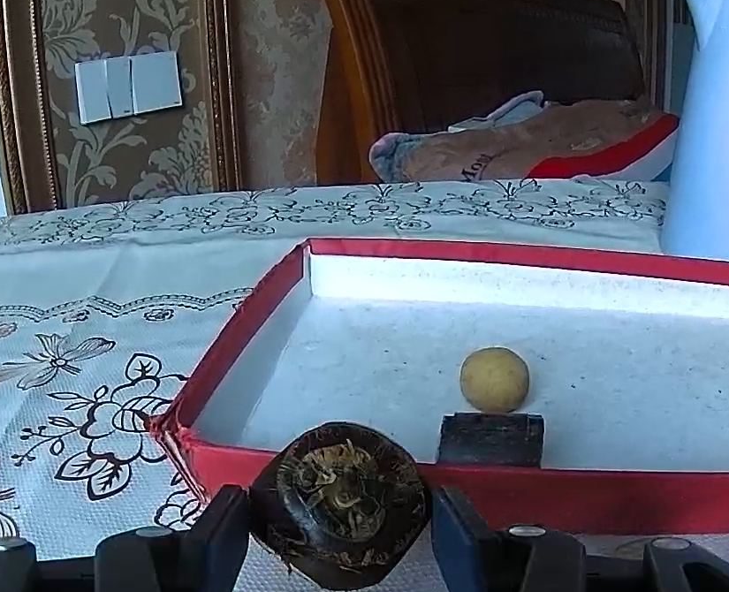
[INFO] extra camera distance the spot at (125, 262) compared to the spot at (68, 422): 18 centimetres.
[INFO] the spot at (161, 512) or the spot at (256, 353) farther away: The spot at (256, 353).
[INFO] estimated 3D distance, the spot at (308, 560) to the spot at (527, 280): 26 centimetres.
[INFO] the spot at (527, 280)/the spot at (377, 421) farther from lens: The spot at (527, 280).
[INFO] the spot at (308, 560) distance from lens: 14 centimetres.
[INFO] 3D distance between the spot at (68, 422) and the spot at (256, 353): 9 centimetres.
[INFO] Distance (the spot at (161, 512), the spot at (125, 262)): 27 centimetres.
